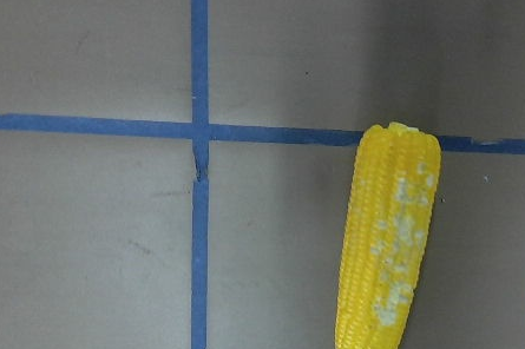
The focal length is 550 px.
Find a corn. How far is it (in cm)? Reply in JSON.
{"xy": [396, 168], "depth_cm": 31.9}
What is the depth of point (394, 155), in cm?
32.0
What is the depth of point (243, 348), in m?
0.375
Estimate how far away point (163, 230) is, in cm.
35.3
